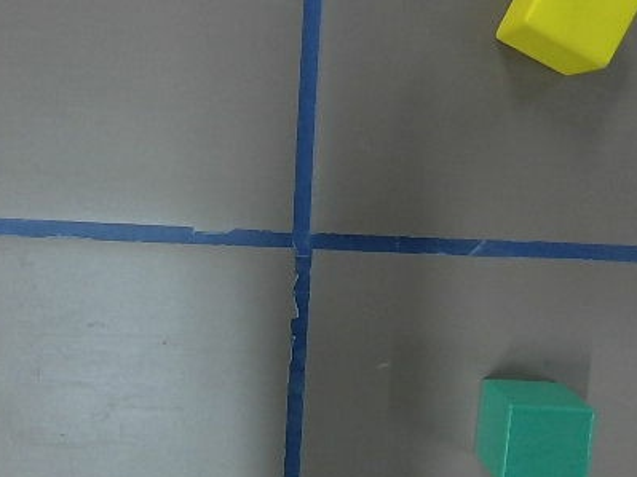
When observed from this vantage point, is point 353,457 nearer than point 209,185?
No

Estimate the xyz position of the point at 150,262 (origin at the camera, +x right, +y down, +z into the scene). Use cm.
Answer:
(-9.7, 1.4, 42.5)

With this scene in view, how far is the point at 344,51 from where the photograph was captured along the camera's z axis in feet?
1.375

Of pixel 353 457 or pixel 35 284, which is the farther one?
pixel 353 457

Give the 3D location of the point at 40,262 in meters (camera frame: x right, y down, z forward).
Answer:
(-0.160, 0.014, 0.420)

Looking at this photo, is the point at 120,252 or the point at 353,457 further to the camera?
the point at 353,457

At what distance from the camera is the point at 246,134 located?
0.421 meters

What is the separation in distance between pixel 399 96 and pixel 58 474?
0.303 meters

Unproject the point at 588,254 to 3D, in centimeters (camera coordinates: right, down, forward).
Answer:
(16.1, 1.0, 44.6)

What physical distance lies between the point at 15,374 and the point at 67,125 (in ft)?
0.491

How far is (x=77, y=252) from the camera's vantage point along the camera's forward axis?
1.382 feet

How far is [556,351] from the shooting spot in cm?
45.2

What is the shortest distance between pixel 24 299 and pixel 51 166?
0.079m

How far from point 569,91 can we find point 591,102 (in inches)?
0.59

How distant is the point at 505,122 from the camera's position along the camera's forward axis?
43.2 centimetres

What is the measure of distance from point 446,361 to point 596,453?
11.5 centimetres

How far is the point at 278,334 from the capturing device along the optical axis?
43.7cm

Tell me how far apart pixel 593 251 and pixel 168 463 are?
28.6 centimetres

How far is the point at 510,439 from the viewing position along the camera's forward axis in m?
0.407

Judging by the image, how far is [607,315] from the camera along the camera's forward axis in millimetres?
452

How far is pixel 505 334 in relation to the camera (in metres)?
0.448
